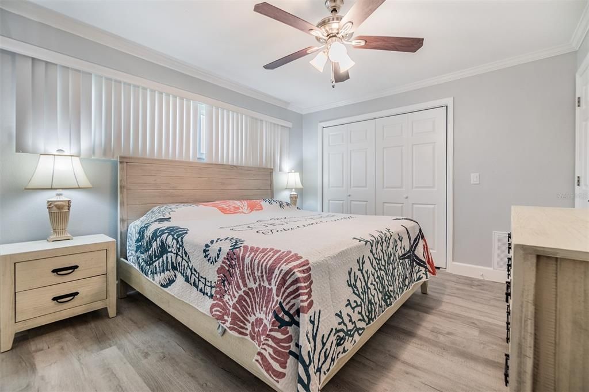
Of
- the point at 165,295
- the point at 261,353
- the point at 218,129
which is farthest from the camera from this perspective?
the point at 218,129

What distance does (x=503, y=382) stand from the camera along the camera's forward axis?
1269 mm

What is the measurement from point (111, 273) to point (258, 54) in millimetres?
2361

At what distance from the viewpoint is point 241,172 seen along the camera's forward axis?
328 cm

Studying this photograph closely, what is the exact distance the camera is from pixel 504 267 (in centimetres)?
269

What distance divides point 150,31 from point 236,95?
126 centimetres

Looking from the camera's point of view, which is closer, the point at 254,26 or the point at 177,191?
the point at 254,26

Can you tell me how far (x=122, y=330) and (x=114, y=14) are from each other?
2360mm

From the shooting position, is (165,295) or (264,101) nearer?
(165,295)

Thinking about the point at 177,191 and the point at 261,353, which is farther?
the point at 177,191

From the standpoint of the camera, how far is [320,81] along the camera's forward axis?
3.17 metres

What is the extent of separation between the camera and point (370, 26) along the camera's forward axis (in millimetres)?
2053

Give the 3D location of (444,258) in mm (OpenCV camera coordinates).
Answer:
(1827, 768, 3061)

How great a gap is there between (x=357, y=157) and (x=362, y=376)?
295 cm

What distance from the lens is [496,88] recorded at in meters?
2.70

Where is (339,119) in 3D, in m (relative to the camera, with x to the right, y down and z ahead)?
(0.70, -1.21, 3.95)

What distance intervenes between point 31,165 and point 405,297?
302 centimetres

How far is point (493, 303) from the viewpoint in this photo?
215cm

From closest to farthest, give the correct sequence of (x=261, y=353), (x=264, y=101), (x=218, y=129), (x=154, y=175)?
(x=261, y=353) → (x=154, y=175) → (x=218, y=129) → (x=264, y=101)

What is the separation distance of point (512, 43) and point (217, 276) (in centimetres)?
320

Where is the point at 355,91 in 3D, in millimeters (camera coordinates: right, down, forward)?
(846, -1455, 3498)

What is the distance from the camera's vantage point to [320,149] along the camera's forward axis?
4.17 metres

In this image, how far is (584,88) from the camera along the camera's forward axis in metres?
2.09
